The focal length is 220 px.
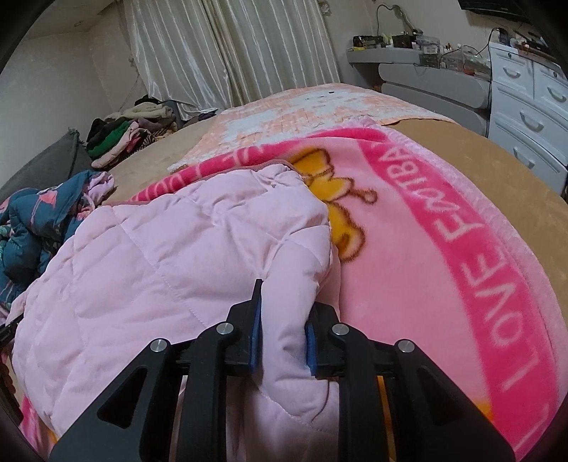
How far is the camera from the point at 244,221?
0.14m

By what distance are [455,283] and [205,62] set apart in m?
2.60

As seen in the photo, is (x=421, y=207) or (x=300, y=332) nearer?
(x=300, y=332)

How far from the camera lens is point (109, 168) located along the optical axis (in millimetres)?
1415

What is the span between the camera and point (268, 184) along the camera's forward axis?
0.17m

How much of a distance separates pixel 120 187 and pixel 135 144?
41.22 inches

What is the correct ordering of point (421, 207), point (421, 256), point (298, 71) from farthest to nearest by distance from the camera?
point (298, 71) → point (421, 207) → point (421, 256)

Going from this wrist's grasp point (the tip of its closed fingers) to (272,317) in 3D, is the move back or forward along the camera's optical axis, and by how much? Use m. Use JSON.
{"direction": "back", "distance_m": 0.045}

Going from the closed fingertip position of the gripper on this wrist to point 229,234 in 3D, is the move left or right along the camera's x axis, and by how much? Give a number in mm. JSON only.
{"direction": "left", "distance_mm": 34}

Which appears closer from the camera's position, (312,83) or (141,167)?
(141,167)

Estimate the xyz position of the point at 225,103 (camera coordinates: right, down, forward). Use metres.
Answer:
(-0.610, -1.411, 2.003)

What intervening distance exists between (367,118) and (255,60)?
2.11 metres

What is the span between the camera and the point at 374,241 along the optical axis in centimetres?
19.4

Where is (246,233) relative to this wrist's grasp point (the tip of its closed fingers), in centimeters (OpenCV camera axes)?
(-2.2, -3.6, 0.0)

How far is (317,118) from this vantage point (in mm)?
540

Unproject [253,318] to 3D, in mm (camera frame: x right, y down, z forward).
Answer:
(-12, 34, 83)

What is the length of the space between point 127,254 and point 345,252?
0.605 ft

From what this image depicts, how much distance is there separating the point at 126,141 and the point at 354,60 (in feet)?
7.84

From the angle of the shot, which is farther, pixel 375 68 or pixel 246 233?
pixel 375 68

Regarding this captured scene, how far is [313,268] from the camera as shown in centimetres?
10.0

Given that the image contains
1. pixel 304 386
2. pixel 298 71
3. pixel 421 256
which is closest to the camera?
pixel 304 386

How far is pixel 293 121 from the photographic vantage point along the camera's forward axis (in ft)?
1.88

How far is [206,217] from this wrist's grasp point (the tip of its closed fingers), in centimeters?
7.5

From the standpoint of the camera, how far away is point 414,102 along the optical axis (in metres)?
1.14

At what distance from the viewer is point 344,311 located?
157 millimetres

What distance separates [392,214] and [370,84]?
101.88 inches

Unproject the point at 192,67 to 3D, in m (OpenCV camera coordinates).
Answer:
(-0.978, -1.811, 1.710)
